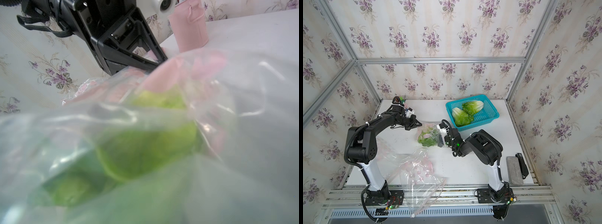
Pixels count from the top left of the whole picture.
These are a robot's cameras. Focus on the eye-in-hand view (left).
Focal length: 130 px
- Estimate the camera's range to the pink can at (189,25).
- Approx. 318 millimeters.
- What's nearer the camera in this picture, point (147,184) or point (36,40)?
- Point (147,184).
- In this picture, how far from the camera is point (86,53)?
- Approx. 519 millimeters.
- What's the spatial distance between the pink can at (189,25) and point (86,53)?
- Approx. 408 millimeters.
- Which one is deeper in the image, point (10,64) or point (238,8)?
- Point (10,64).
